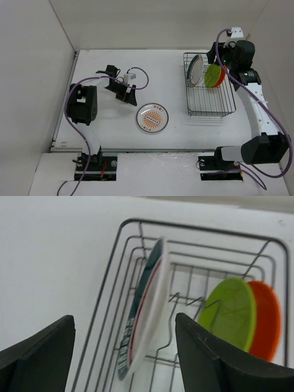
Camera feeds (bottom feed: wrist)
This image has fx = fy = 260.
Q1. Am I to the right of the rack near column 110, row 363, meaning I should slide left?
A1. Yes

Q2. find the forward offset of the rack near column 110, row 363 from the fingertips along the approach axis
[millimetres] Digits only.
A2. 97

